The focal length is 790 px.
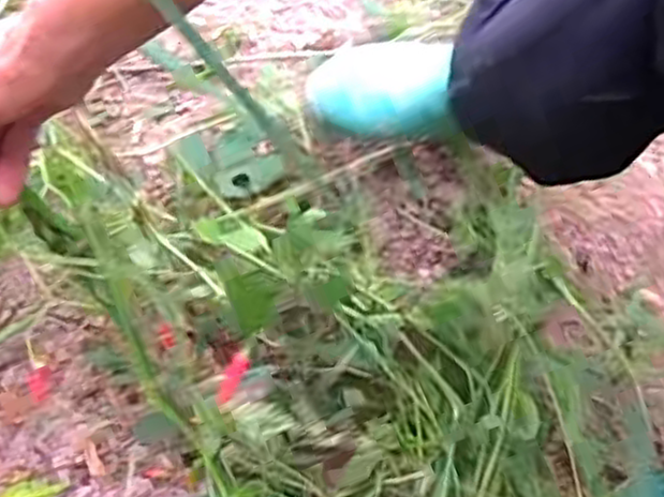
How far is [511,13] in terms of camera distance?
0.43 metres

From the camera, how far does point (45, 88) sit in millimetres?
410

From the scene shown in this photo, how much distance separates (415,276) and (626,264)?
0.770ft

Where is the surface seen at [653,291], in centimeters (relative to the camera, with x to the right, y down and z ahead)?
(35.3, 5.0, 88.4)

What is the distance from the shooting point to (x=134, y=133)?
0.91 meters

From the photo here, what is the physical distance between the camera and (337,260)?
741mm

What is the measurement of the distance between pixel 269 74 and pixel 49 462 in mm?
497

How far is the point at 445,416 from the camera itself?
31.16 inches

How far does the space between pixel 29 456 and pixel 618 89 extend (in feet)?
2.23

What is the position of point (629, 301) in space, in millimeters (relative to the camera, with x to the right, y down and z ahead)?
(328, 61, 886)

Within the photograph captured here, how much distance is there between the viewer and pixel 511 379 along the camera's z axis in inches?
29.25

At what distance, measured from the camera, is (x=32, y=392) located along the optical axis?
863 mm

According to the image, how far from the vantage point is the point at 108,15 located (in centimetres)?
39.9

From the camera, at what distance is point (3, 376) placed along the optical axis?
868 millimetres

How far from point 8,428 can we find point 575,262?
64.9 cm

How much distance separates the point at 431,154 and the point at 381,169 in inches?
2.29

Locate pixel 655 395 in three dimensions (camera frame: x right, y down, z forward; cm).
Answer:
(35.7, 16.5, 87.6)

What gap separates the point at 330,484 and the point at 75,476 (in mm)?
269
